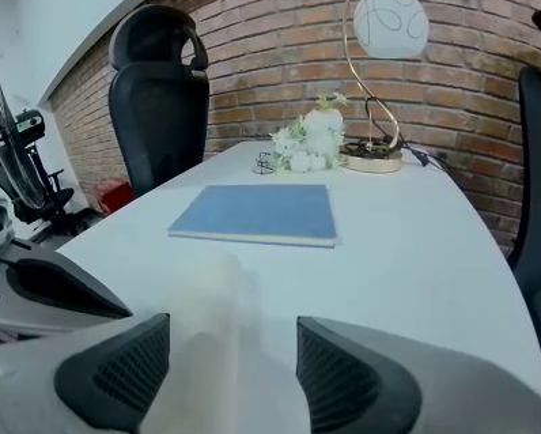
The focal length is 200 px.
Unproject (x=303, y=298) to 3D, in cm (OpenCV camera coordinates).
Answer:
(3.0, 7.0, 17.3)

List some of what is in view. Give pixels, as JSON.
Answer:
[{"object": "case", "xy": [197, 415]}]

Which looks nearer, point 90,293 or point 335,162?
point 90,293

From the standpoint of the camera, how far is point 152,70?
12.22 inches

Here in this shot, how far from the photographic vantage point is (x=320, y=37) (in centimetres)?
50.9

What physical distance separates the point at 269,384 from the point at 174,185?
41.4 cm

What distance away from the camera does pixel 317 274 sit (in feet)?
0.644

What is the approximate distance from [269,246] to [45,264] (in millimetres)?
209

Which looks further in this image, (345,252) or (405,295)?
(345,252)

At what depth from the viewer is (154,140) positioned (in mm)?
387

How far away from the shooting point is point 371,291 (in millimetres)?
174

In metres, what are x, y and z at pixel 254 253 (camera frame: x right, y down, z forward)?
(-0.017, 0.041, 0.225)

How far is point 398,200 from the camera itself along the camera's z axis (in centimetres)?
30.5

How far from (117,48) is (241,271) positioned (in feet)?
1.660

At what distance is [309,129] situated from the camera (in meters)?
0.385

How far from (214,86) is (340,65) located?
1.529 feet

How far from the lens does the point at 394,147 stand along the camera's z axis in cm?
40.5

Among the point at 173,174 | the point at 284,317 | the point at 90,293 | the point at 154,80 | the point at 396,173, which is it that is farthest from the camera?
the point at 173,174
